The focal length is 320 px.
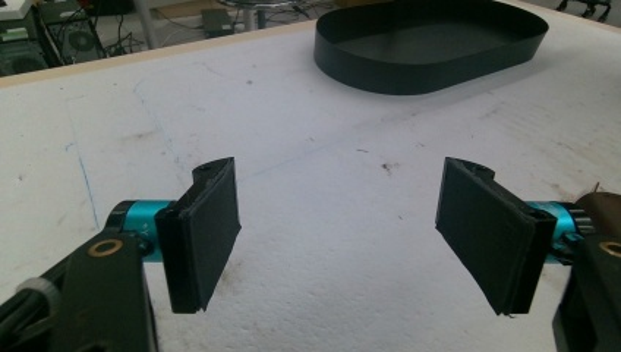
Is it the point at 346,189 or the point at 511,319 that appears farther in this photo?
the point at 346,189

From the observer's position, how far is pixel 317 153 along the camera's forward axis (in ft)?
0.749

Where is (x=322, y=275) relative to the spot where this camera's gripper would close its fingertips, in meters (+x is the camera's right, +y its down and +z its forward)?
(-0.003, 0.042, 0.047)

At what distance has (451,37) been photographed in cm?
40.8

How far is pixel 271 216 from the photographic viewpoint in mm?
186

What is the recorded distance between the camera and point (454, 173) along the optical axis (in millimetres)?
98

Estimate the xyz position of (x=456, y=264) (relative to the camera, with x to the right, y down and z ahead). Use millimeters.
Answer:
(77, 47, 168)

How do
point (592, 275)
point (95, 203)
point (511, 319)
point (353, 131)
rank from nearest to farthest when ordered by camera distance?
point (592, 275), point (511, 319), point (95, 203), point (353, 131)

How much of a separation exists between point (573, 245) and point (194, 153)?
0.210 m

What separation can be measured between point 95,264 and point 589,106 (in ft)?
1.285

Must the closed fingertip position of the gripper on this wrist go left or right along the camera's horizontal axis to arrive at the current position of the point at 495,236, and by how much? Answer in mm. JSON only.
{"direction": "right", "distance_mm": 37}

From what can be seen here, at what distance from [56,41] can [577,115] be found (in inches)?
64.58

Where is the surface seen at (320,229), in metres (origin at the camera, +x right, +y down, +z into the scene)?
(0.005, 0.030, 0.181)

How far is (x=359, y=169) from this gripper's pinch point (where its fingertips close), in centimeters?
10.8

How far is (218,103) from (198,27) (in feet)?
6.976

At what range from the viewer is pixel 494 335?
0.142 metres

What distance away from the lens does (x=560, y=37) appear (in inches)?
16.88

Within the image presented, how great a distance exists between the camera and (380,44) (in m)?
0.377

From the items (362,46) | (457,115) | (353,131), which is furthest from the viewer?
(362,46)

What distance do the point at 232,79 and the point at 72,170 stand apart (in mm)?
153

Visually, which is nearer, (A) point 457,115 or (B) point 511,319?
(B) point 511,319

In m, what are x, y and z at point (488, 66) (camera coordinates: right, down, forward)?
(0.182, -0.112, 0.323)

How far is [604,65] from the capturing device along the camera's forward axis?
367 mm

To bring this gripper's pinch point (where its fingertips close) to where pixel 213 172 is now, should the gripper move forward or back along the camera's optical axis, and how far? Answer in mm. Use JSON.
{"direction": "back", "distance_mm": 19}

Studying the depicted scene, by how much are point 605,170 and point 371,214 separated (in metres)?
0.183

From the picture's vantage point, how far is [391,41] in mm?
384

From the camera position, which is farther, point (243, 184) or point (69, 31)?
point (69, 31)
